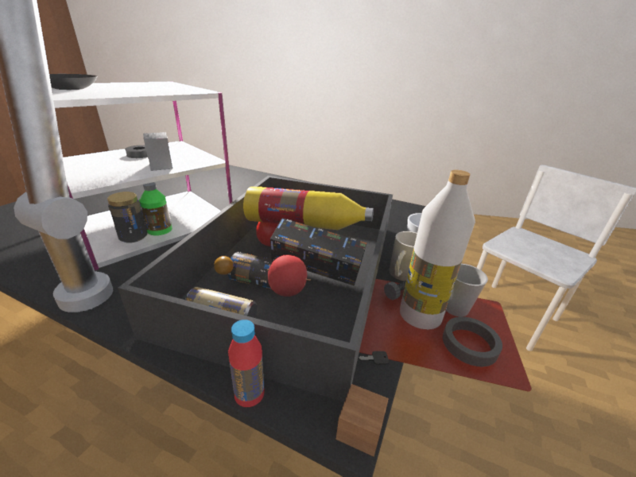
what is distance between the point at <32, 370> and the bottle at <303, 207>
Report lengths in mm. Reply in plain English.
The real-world distance between the point at <32, 370> and the bottle at <303, 207> is approximately 1630 millimeters.
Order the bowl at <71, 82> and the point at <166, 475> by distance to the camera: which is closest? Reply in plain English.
When the bowl at <71, 82> and the point at <166, 475> are compared by distance to the camera, the closer is the bowl at <71, 82>.
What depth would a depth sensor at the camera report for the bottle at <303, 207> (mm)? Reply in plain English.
The bottle at <303, 207> has a depth from the camera of 740 millimeters.
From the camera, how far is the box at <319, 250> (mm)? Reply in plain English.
From the lens, the box at <319, 250> is about 668 millimeters away.
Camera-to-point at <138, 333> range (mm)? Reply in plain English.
The z-distance from the camera to the point at <138, 333> is 575 millimeters.
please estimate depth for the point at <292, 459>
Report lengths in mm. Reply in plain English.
Seen from the camera, the point at <292, 459> lies at a depth of 1201 millimeters.
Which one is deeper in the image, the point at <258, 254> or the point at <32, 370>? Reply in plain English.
Seen from the camera, of the point at <32, 370> and the point at <258, 254> the further one is the point at <32, 370>.
